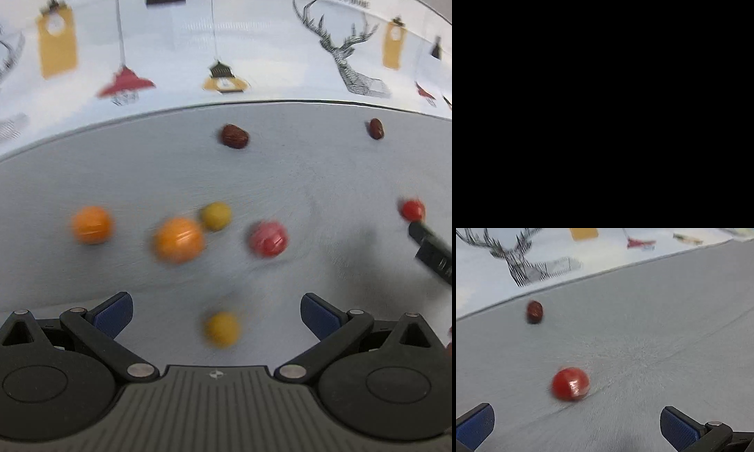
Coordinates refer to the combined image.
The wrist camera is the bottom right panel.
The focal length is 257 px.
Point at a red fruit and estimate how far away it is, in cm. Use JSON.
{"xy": [570, 384], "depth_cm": 21.8}
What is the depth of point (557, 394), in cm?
22.5
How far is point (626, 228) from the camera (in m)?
0.520
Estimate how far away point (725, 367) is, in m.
0.238
